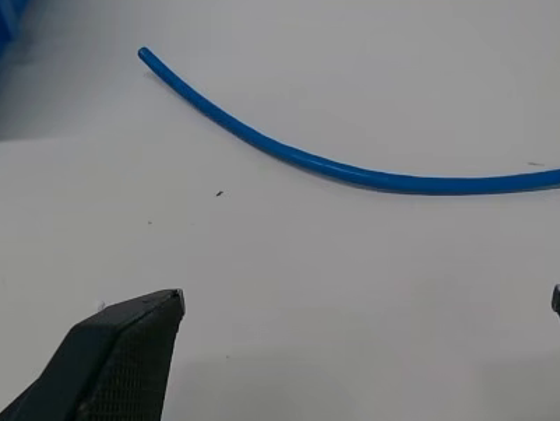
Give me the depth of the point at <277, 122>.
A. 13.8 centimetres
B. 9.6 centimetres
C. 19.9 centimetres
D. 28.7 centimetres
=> C
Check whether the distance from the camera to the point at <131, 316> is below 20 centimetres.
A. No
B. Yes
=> B
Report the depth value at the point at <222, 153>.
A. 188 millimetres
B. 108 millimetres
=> A
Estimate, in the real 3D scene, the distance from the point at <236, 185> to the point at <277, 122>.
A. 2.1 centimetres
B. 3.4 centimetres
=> B
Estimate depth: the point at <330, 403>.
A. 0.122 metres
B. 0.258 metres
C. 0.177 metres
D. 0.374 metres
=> A
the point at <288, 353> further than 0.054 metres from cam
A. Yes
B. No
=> A
